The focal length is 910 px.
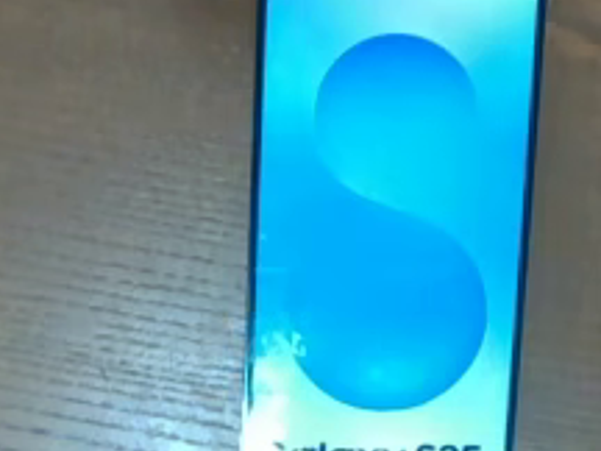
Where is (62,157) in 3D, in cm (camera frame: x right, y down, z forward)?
(-6.3, -1.9, 25.1)

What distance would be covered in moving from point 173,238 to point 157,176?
0.68 inches

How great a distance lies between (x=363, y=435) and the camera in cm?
25.3

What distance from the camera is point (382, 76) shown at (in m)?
0.236

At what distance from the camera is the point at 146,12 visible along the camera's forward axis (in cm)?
24.4

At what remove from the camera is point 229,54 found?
24.6 cm

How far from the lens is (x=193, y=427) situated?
0.263 m

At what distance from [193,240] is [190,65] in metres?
0.048

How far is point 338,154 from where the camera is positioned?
240mm

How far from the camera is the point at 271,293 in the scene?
0.247 m

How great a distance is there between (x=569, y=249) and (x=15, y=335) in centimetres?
15.6

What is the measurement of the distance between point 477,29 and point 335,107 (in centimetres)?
4.3

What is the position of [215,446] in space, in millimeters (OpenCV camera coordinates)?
(-23, 63, 264)

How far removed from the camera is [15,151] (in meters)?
0.251

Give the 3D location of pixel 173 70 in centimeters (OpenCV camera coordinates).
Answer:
(-3.3, -4.2, 24.7)

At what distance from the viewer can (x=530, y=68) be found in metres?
0.235
